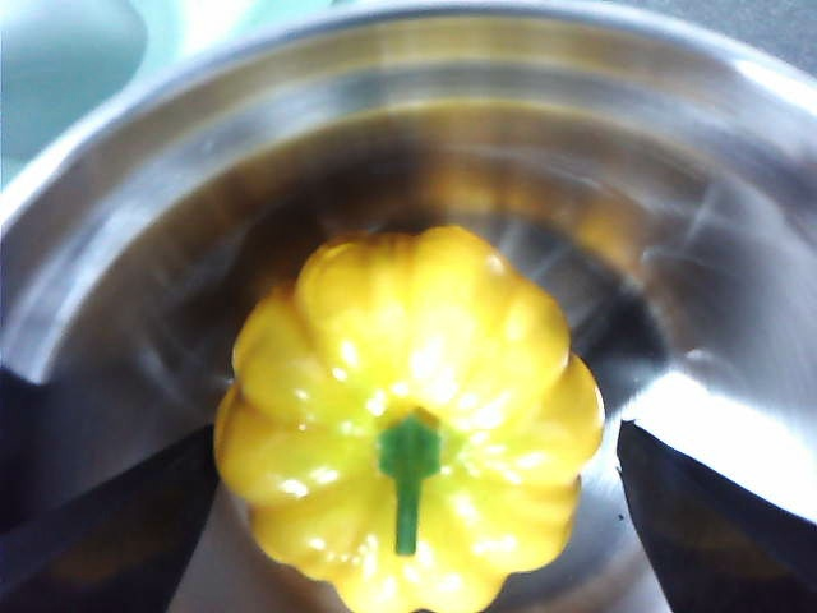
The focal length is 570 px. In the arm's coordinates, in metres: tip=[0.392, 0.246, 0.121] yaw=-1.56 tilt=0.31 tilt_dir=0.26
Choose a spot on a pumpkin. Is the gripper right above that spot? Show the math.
Pumpkin: pixel (409, 409)
Spot straight below the gripper: (423, 443)
Gap right in the picture ≈ -0.001 m
Gap up in the picture ≈ 0.014 m
Picture right, in the arm's axes = (cos(yaw), sin(yaw)) = (cos(-1.56), sin(-1.56)) = (0.011, -1.000)
Picture up, in the arm's axes = (-sin(yaw), cos(yaw)) = (1.000, 0.011)
Move = gap right × picture right + gap up × picture up = -0.001 × (0.011, -1.000) + 0.014 × (1.000, 0.011) = (0.014, 0.001) m
New position = tip + move = (0.392, 0.246) + (0.014, 0.001) = (0.406, 0.247) m
Length of the move = √(0.014² + 0.001²) = 0.014 m
Lined up (within 0.02 m)? 0.014 < 0.02, so yes
